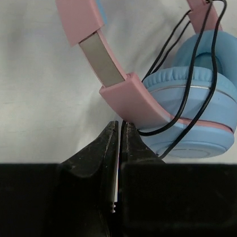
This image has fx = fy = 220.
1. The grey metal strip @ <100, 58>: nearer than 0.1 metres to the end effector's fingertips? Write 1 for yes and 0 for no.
1
